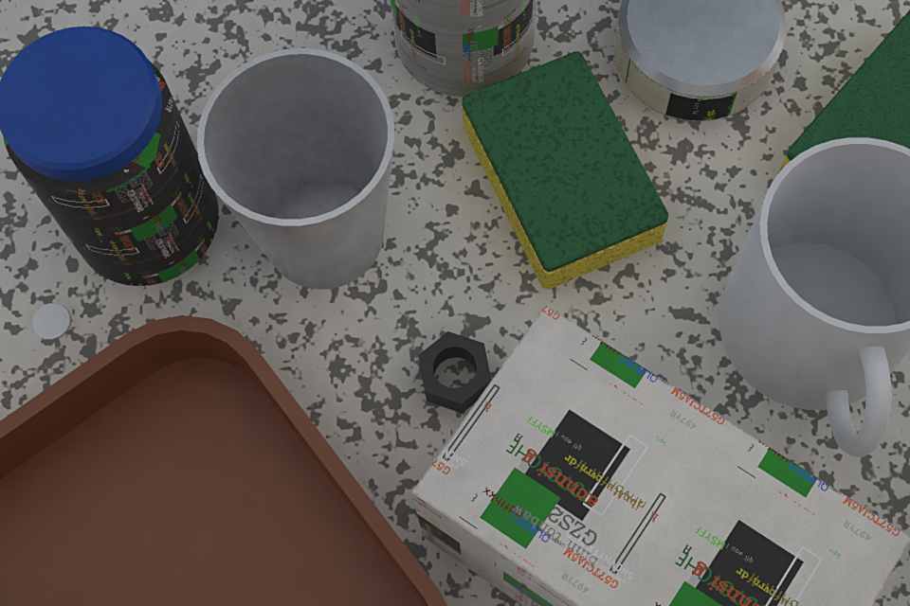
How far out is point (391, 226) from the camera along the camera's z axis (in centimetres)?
71.8

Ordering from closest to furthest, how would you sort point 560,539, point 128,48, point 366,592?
1. point 560,539
2. point 128,48
3. point 366,592

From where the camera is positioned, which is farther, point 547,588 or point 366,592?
point 366,592

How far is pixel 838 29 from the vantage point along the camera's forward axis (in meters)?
0.750

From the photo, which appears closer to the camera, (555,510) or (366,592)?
(555,510)

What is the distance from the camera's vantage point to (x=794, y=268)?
2.297ft

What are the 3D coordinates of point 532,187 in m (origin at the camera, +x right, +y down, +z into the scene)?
(0.038, -0.056, 0.689)

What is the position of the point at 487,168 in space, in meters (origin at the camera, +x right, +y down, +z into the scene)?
(0.016, -0.068, 0.713)

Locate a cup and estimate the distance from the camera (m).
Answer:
[302,161], 0.703 m

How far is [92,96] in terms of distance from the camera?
0.594 metres

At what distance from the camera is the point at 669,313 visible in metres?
0.698

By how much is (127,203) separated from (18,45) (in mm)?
194

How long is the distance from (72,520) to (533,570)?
0.237m

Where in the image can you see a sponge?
(563, 169)

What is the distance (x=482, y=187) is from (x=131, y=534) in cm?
24.4

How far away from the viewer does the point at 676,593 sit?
55.5cm

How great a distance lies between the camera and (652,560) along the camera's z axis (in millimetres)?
560

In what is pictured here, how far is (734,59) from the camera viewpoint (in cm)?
70.6

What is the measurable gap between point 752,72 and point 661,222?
0.093 m
